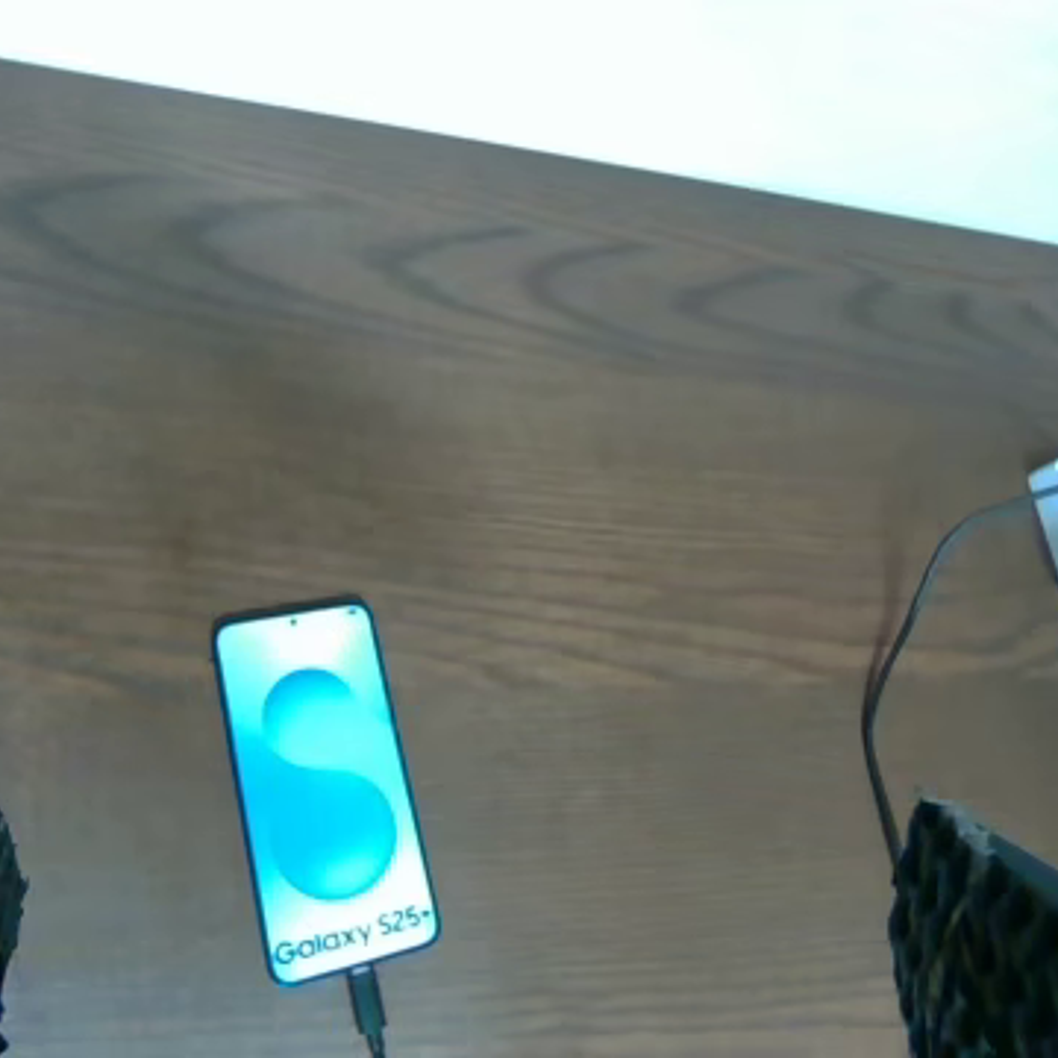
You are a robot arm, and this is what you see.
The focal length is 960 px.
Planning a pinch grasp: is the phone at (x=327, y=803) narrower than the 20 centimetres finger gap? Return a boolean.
True
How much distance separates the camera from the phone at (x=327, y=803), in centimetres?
Relative to the camera, the phone at (x=327, y=803) sits at a depth of 42.3 centimetres.
